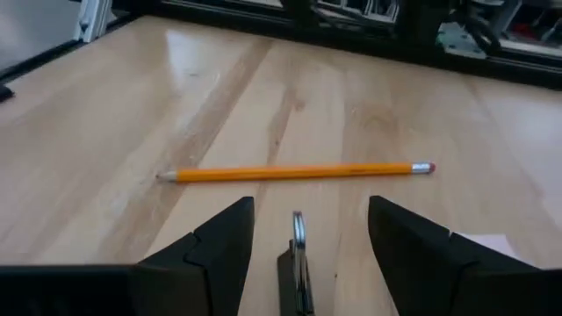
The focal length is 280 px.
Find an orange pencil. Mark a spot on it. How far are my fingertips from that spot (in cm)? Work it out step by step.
Where the fingertips would meet: at (309, 207), depth ≈ 10.9 cm
Orange pencil: at (298, 172), depth ≈ 18.6 cm
Forward = object depth - fingertip depth = 18.6 - 10.9 = 7.7 cm
Right of the fingertips ≈ 0.0 cm
Down from the fingertips ≈ -1.0 cm
Distance = √(forward² + right² + down²) = √(7.7² + 0.0² + (-1.0)²) = 7.8 cm
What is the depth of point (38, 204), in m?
0.151
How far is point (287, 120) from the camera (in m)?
0.234
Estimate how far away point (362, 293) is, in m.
0.136
